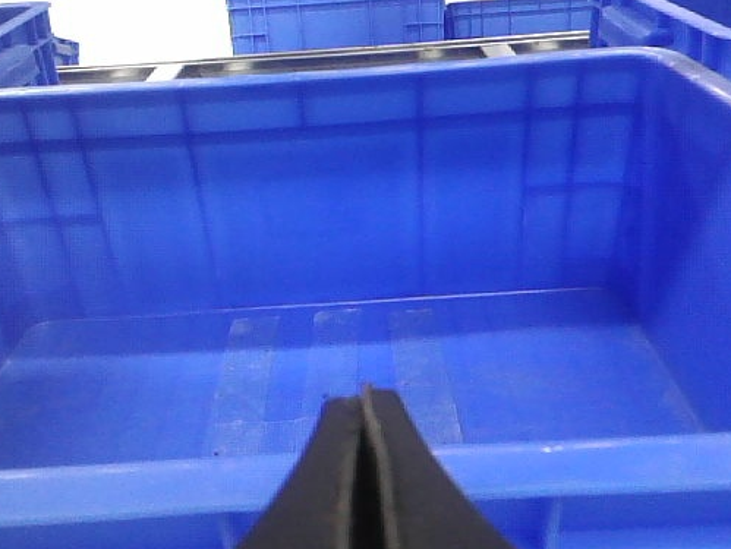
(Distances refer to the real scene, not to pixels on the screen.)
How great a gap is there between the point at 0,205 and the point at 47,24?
330 millimetres

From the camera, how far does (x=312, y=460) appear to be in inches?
3.60

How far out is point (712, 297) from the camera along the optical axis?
363 mm

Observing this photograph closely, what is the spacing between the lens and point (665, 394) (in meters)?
0.403

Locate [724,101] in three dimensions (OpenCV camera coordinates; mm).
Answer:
(167, -81, 341)

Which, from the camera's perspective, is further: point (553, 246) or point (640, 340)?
point (553, 246)

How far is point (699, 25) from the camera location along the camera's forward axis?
47.4cm

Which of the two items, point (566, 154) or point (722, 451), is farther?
point (566, 154)

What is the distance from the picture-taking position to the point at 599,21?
665mm

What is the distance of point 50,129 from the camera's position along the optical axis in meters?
0.423

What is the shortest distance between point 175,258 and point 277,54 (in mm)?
702

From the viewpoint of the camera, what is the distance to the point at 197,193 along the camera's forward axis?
446 mm

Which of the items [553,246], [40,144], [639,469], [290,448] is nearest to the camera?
[639,469]

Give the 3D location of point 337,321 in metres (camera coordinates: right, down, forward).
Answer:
(-0.018, 0.031, 0.476)

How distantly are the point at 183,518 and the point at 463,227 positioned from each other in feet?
1.100

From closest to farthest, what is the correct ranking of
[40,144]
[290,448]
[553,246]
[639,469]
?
[639,469] → [290,448] → [40,144] → [553,246]

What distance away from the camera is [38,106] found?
16.38 inches

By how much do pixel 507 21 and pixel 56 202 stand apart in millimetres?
1264

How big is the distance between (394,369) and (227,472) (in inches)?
11.23

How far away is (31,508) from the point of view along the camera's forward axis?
5.77 inches

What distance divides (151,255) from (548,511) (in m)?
0.366

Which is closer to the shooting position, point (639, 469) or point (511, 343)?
point (639, 469)

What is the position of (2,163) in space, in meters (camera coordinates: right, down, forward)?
(-0.220, -0.067, 0.433)
